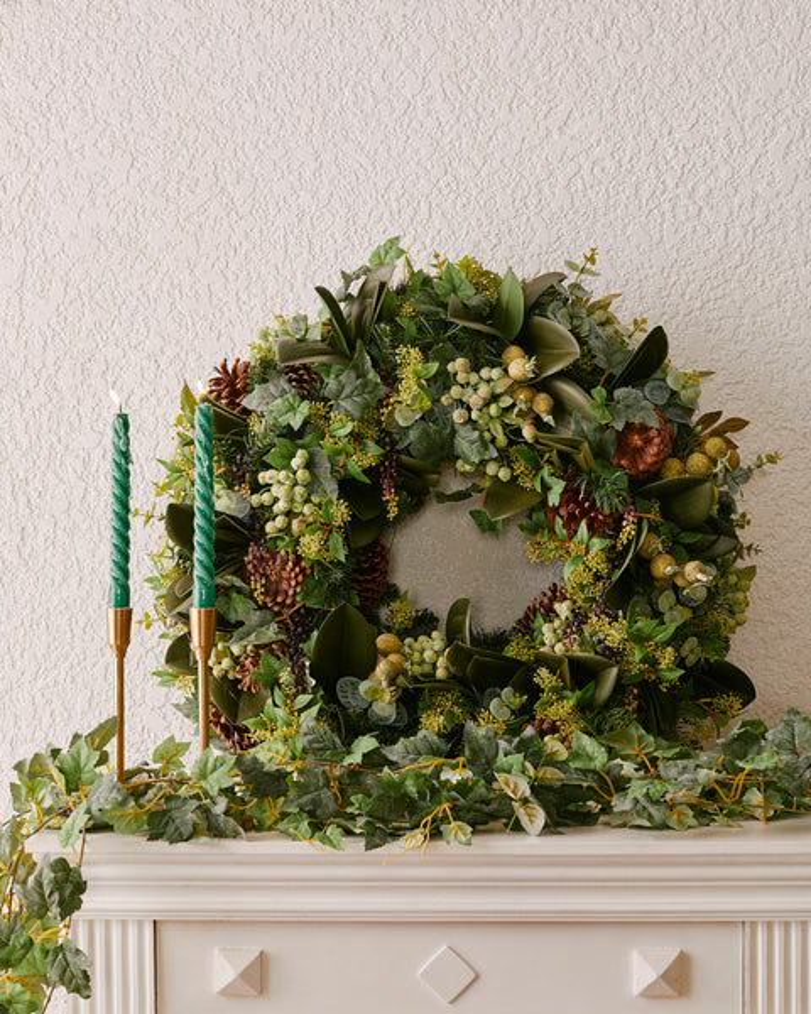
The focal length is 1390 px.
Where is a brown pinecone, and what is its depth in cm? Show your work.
Position in the image: (370, 575)
Edge pixels: (365, 614), (379, 536)
Size in the image = √((379 - 365)² + (614 - 536)²) = 79 px
Actual size ≈ 9.5 cm
Depth = focal length × actual size / size in the image = 1390 × 9.5 / 79 = 167.2 cm
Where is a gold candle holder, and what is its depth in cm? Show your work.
Position in the image: (119, 654)
Edge pixels: (119, 609), (119, 779)
Size in the image = 779 - 609 = 170 px
Actual size ≈ 18.6 cm
Depth = focal length × actual size / size in the image = 1390 × 18.6 / 170 = 152.1 cm
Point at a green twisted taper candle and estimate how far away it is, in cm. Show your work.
Position in the image: (120, 514)
Edge pixels: (117, 397), (119, 607)
Size in the image = √((119 - 117)² + (607 - 397)²) = 210 px
Actual size ≈ 22.8 cm
Depth = focal length × actual size / size in the image = 1390 × 22.8 / 210 = 150.9 cm
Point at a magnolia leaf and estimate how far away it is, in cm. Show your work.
Position in the image: (343, 648)
Edge pixels: (325, 692), (359, 610)
Size in the image = √((359 - 325)² + (692 - 610)²) = 89 px
Actual size ≈ 10.3 cm
Depth = focal length × actual size / size in the image = 1390 × 10.3 / 89 = 160.9 cm
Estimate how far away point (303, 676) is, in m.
1.636
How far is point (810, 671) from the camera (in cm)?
178.9
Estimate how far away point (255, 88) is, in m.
1.854
